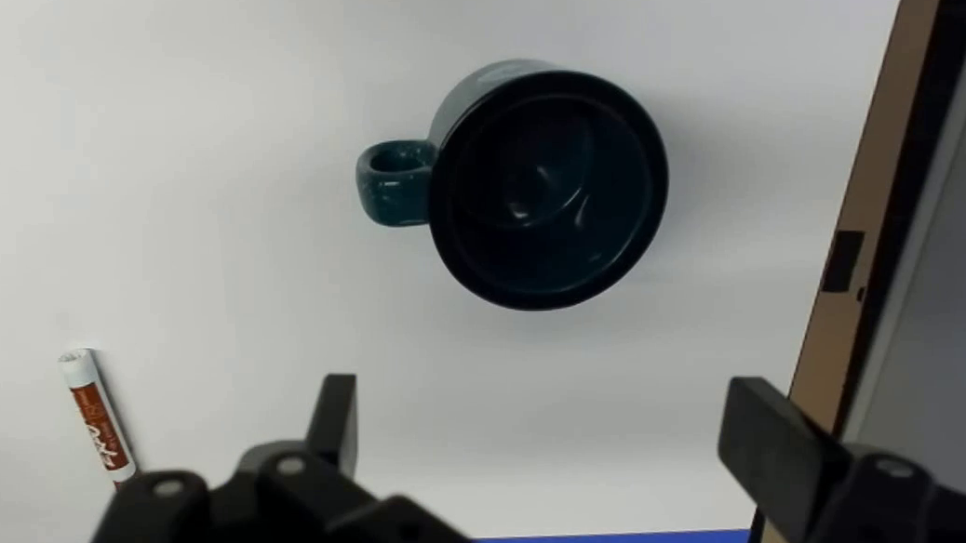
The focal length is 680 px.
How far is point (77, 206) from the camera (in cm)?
37.5
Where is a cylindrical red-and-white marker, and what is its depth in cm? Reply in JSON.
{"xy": [100, 422], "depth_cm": 43.5}
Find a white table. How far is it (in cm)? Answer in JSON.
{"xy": [21, 191], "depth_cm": 37.0}
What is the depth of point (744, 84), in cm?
35.5
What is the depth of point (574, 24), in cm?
33.9
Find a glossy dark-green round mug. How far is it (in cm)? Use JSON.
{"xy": [546, 191], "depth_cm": 34.5}
